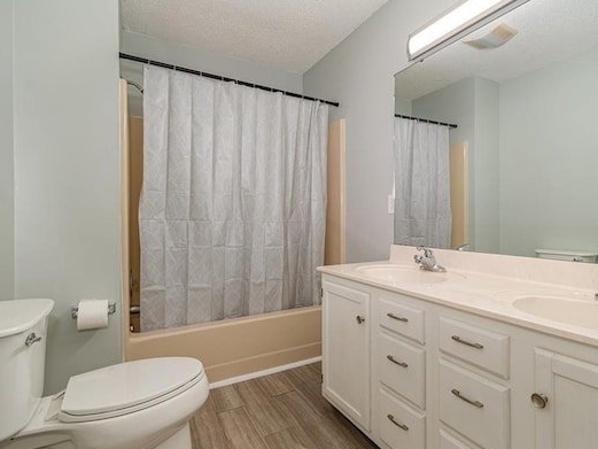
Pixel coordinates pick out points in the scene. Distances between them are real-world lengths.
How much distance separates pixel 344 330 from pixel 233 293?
1039 mm

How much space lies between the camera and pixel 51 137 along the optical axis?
1.46 m

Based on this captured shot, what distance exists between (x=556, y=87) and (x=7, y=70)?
2277mm

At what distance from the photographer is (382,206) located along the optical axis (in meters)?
2.01

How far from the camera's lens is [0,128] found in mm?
1305

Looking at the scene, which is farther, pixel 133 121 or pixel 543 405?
pixel 133 121

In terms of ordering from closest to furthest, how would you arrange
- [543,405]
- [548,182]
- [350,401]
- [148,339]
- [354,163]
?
[543,405] < [548,182] < [350,401] < [148,339] < [354,163]

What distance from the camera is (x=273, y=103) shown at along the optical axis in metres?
2.32

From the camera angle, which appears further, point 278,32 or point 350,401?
point 278,32

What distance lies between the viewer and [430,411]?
1.03 meters

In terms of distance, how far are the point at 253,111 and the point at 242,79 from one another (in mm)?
701

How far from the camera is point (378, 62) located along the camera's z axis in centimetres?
200

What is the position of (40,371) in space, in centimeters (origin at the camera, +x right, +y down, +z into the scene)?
(-95, 55, 120)

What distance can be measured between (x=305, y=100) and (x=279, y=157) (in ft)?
1.76

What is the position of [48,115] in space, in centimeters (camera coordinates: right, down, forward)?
(-112, -49, 145)

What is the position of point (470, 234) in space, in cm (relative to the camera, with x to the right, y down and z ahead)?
(89, 5, 148)

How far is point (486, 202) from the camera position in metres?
1.42

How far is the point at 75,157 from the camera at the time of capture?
1.49 metres

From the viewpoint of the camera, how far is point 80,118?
1.49 m

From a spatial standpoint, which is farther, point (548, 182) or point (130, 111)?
point (130, 111)

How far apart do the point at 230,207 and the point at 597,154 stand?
200 cm

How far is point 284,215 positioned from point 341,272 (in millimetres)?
985

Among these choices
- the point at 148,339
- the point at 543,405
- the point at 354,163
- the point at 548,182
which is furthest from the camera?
the point at 354,163
